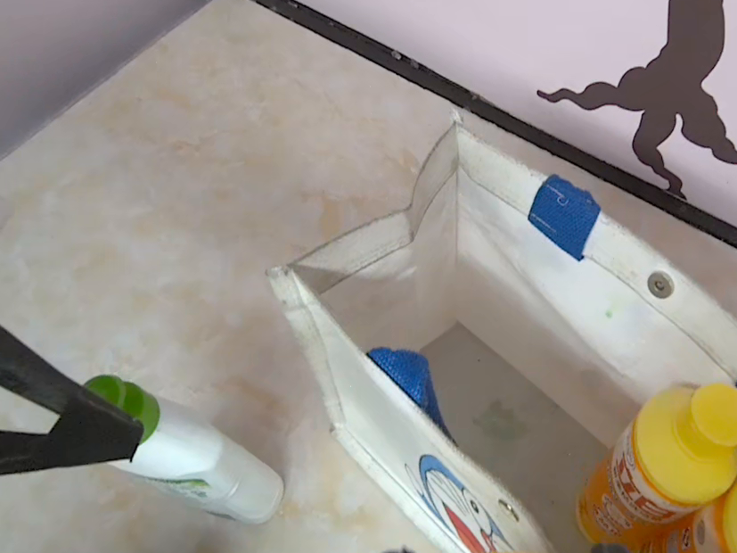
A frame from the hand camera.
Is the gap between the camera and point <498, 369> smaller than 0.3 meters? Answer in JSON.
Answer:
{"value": false}
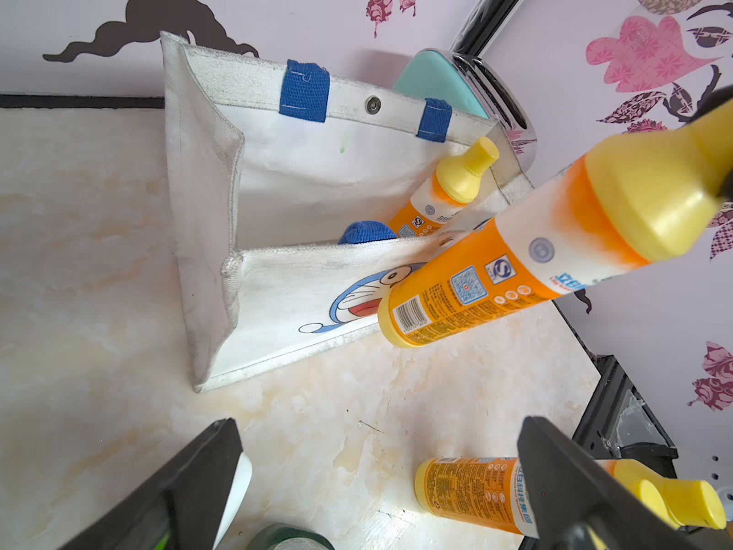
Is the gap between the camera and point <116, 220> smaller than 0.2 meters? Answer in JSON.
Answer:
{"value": false}
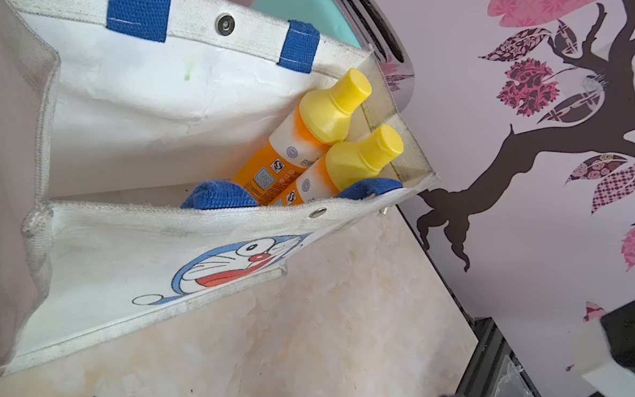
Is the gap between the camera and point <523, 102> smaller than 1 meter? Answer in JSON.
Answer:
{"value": true}
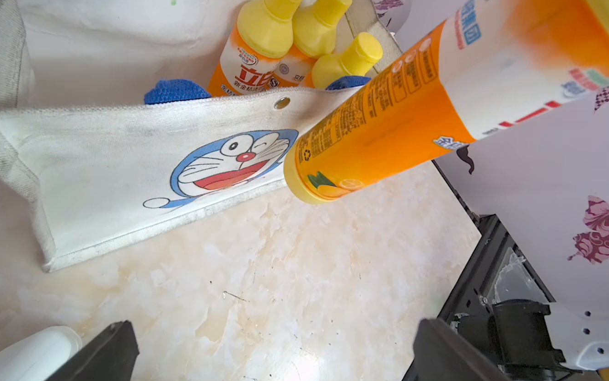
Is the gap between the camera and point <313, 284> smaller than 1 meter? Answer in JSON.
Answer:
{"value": true}
